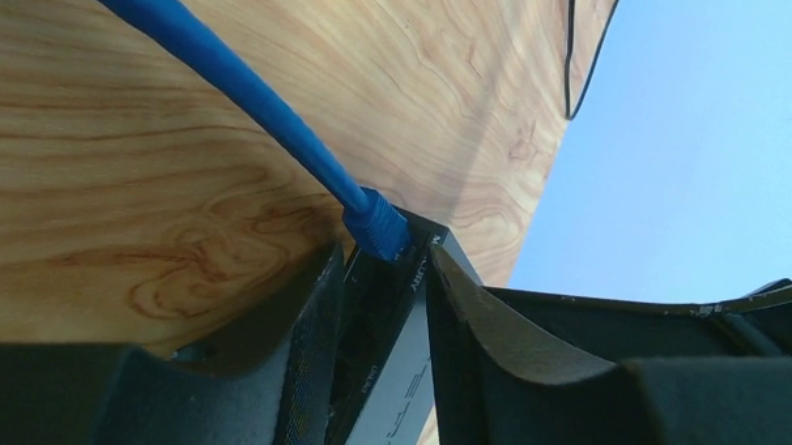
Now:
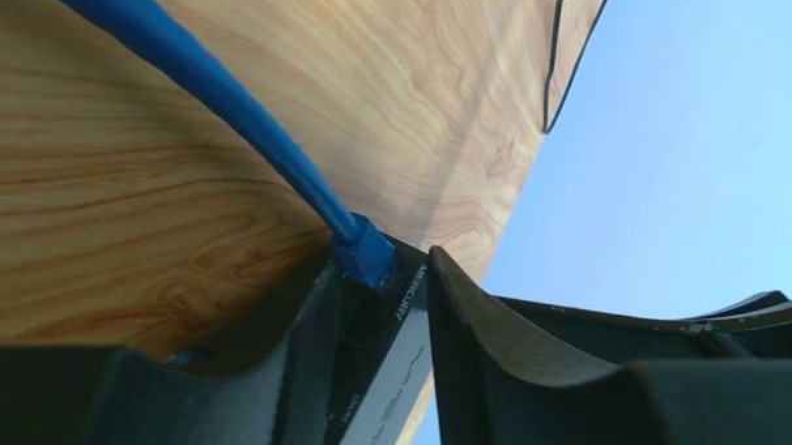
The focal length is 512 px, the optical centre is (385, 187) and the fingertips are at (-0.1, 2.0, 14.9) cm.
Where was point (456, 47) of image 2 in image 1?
[465, 17]
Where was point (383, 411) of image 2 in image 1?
[407, 387]
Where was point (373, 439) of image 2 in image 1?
[399, 415]
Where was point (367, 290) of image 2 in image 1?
[382, 263]
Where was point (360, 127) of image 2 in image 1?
[370, 90]
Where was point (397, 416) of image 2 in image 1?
[424, 391]
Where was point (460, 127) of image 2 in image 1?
[476, 102]
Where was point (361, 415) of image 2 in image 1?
[380, 390]
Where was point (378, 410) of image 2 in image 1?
[401, 385]
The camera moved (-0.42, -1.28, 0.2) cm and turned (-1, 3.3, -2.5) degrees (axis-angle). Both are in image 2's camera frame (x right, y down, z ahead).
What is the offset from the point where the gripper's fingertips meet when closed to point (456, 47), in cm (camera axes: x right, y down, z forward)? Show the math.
Match in image 1: (465, 17)
Lens distortion: small
Without the rotation = (465, 17) rotated by (1, -3.3, 2.5) degrees = (443, 11)
Parallax in y = 11 − 47 = -36 px
Pixels from centre = 11 − 187 = -176 px
Depth = (focal length × move down − pixels from centre × move ahead) / parallax = (512 × (-1.28) − (-176) × 0.2) / (-36) = (-655.36 − (-35.2)) / (-36) = -620.16 / (-36) = 17.2 cm
Right of the camera = (x − centre x) × depth / focal length = (456 − 385) × 17.2 / 512 = 2.4 cm
Down from the camera = (y − centre y) × depth / focal length = (47 − 187) × 17.2 / 512 = -4.7 cm
Offset = (right, down, depth) − fingertips = (2.4, -4.7, 17.2) − (-0.1, 2.0, 14.9) = (2.5, -6.7, 2.3) cm
Between the fingers? no
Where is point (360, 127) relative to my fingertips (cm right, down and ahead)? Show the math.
Match in image 1: (370, 90)
Lens distortion: small
Without the rotation = (370, 90) rotated by (1, -3.3, 2.5) degrees = (345, 79)
Parallax in y = 79 − 127 = -48 px
Pixels from centre = 79 − 187 = -108 px
Depth = (focal length × move down − pixels from centre × move ahead) / parallax = (512 × (-1.28) − (-108) × 0.2) / (-48) = (-655.36 − (-21.6)) / (-48) = -633.76 / (-48) = 13.2 cm
Right of the camera = (x − centre x) × depth / focal length = (360 − 385) × 13.2 / 512 = -0.6 cm
Down from the camera = (y − centre y) × depth / focal length = (127 − 187) × 13.2 / 512 = -1.5 cm
Offset = (right, down, depth) − fingertips = (-0.6, -1.5, 13.2) − (-0.1, 2.0, 14.9) = (-0.5, -3.5, -1.7) cm
Between the fingers? no
